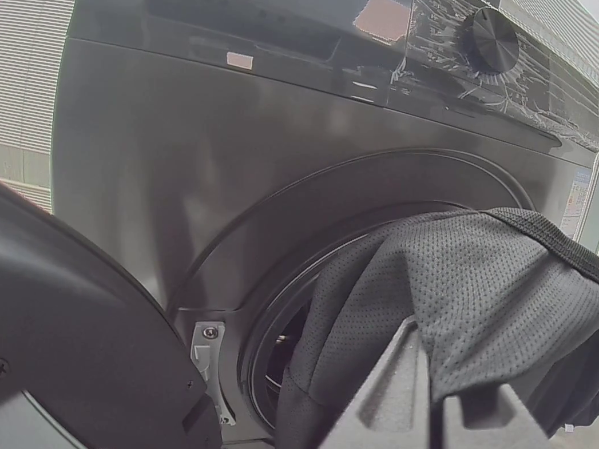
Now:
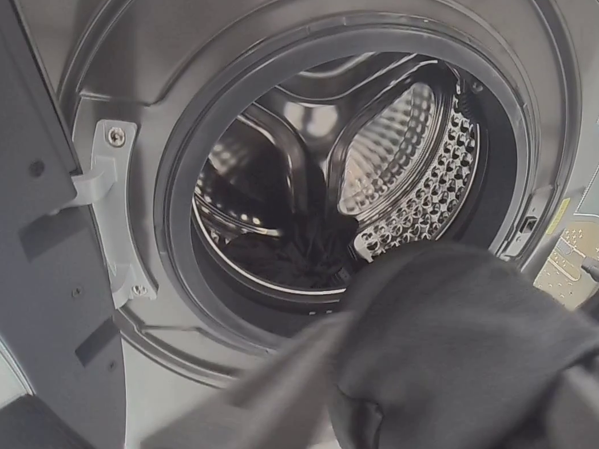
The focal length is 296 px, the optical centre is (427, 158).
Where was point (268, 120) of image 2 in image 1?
hidden
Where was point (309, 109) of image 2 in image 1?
hidden
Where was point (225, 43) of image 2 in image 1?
[283, 271]
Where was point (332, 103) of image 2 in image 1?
hidden
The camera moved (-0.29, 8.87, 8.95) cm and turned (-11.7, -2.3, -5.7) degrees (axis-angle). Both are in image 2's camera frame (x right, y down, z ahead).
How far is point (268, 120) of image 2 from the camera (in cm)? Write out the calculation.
Match in image 1: hidden, so can't triangulate
Depth ≈ 40.5 cm
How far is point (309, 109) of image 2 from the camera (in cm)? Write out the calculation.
Match in image 1: hidden, so can't triangulate
Depth ≈ 42.6 cm
